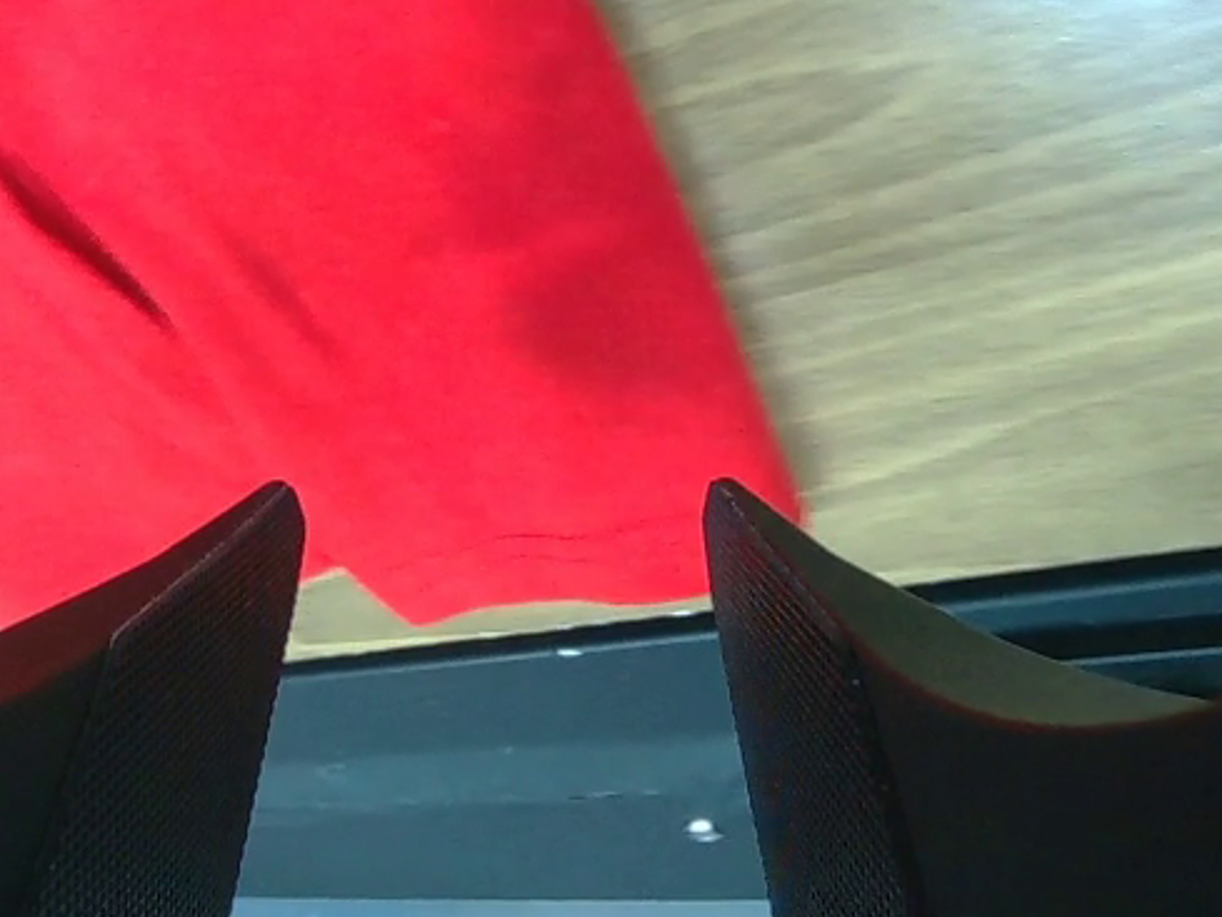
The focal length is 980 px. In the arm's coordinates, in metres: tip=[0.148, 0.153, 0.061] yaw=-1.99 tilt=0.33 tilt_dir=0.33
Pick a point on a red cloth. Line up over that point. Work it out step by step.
Red cloth: at (193, 153)
Going straight down, the gripper lands at: (563, 329)
Error right in the picture: about -0.070 m
Error up in the picture: about 0.031 m
Picture right, in the arm's axes = (cos(yaw), sin(yaw)) = (cos(-1.99), sin(-1.99)) = (-0.407, -0.913)
Picture up, in the arm's axes = (-sin(yaw), cos(yaw)) = (0.913, -0.407)
Move = error right * picture right + error up * picture up = -0.070 * (-0.407, -0.913) + 0.031 * (0.913, -0.407) = (0.057, 0.051) m
New position = tip + move = (0.148, 0.153) + (0.057, 0.051) = (0.205, 0.204) m
Length of the move = sqrt(0.057^2 + 0.051^2) = 0.076 m
Lined up before the move (within 0.02 m)? 0.076 >= 0.02, so no
